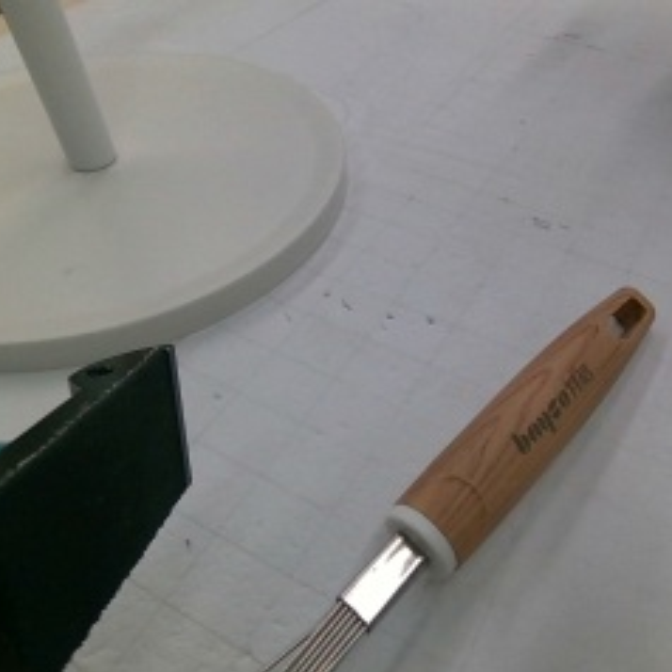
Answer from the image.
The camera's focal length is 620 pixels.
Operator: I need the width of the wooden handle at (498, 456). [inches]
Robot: 0.9 in.
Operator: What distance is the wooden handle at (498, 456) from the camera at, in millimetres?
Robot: 155 mm.
